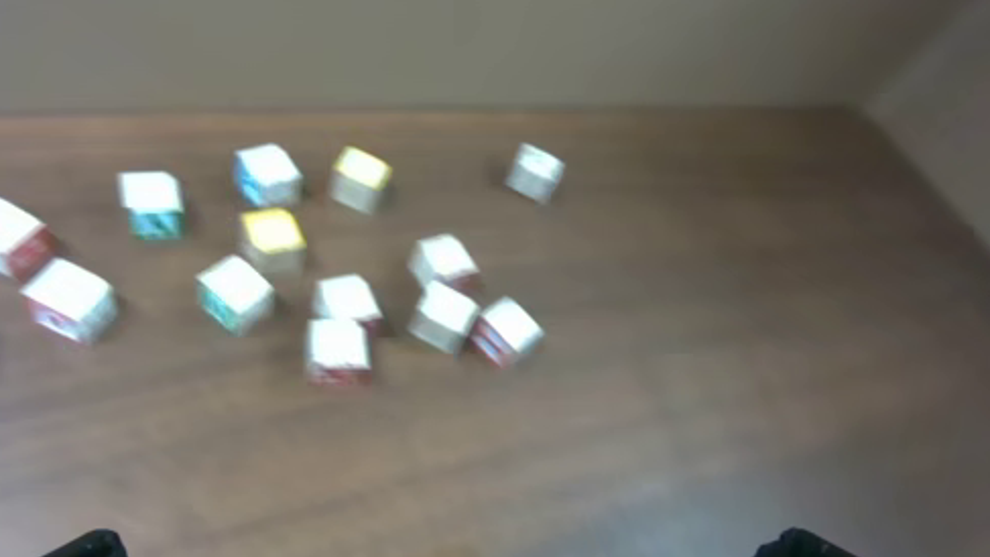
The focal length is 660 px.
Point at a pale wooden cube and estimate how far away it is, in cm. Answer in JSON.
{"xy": [442, 322], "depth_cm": 44.0}
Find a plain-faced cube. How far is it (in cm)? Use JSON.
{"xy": [68, 291], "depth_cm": 37.1}
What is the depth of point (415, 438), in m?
0.420
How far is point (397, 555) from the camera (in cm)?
37.7
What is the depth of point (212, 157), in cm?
49.6
